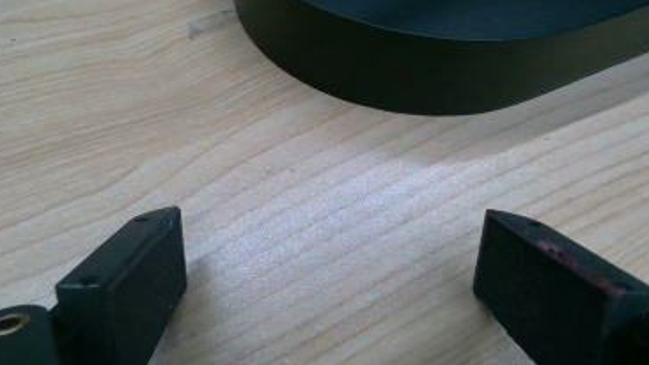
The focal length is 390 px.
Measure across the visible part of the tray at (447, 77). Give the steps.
True span ≈ 14.1 cm
Edges: (266, 55), (637, 55)
Span in pixels = 637 - 266 = 371 px
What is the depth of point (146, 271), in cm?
7.3
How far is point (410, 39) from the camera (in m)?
0.111
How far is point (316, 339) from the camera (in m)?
0.104
